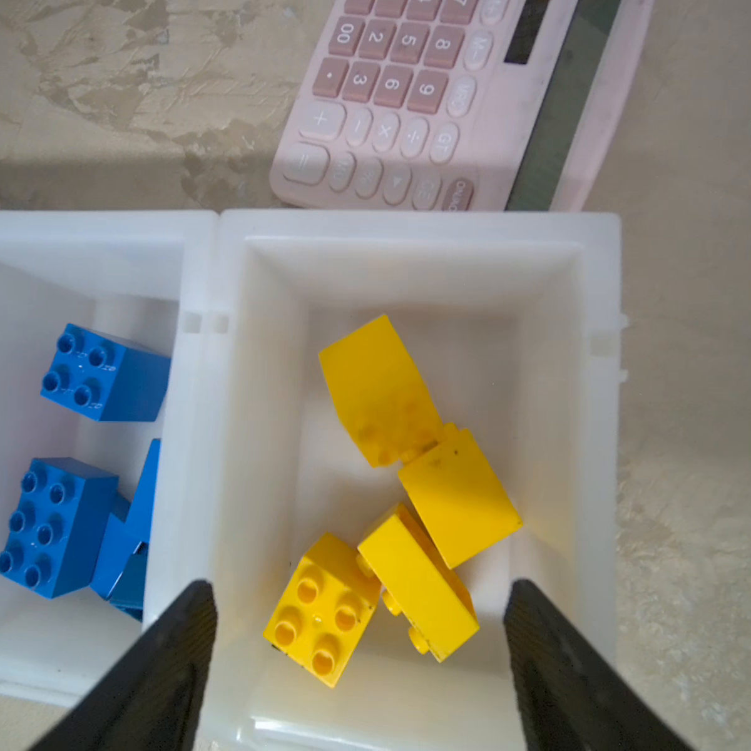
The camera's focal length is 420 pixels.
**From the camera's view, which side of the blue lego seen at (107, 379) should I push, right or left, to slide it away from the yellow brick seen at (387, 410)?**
right

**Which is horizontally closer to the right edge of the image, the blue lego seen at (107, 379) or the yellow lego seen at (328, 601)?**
the yellow lego

